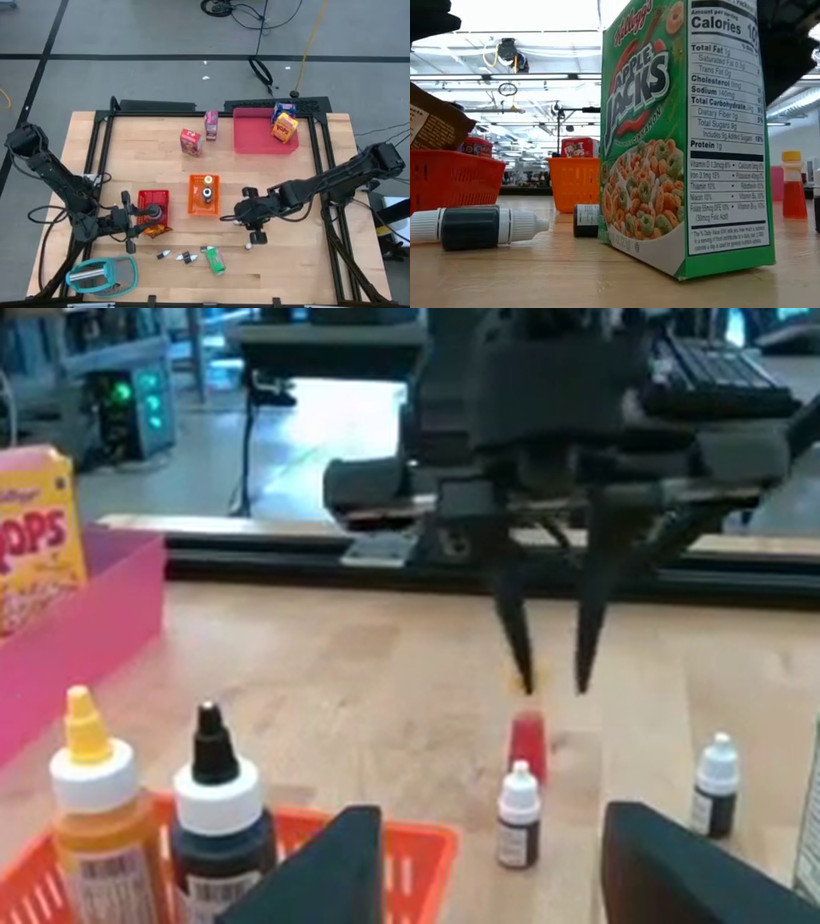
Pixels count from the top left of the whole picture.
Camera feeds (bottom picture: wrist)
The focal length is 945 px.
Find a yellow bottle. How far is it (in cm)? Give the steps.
Pixel: (94, 838)
Edges: (56, 848), (153, 824)
Apparent span = sqrt((153 - 56)^2 + (848 - 824)^2) = 100 px
Actual span ≈ 3.2 cm
Distance from the camera = focal length * actual span / apparent span = 945 * 3.2 / 100 = 30.2 cm
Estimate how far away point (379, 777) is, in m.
0.487
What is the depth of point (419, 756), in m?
0.505
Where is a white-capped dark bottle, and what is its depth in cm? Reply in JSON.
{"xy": [522, 829], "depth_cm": 40.3}
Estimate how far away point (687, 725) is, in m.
0.525
